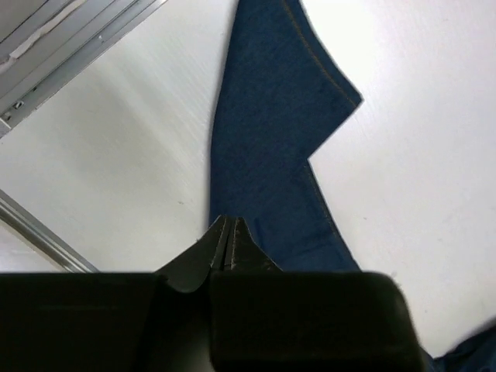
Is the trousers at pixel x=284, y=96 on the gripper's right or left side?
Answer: Right.
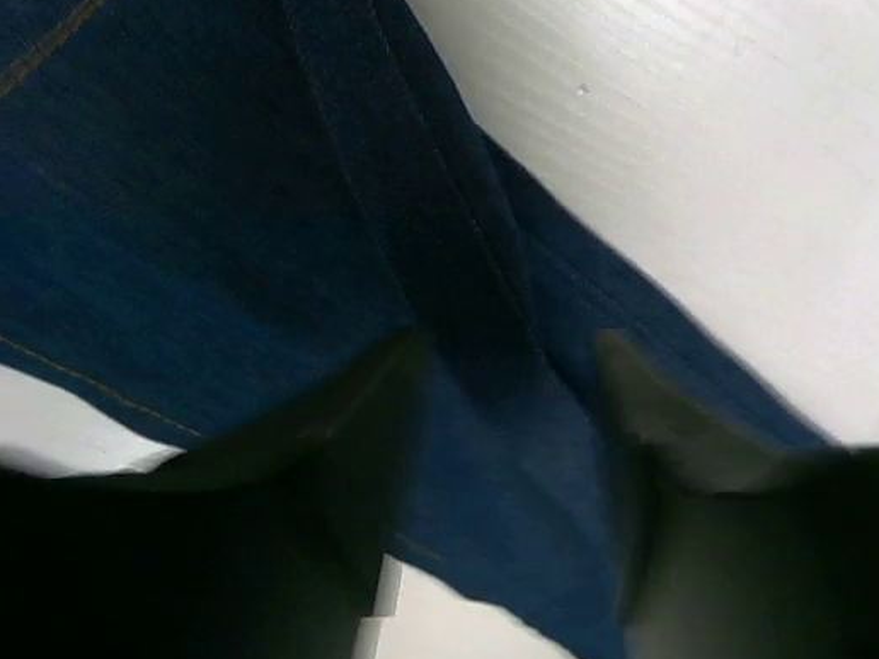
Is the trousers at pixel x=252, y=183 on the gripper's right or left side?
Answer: Left.
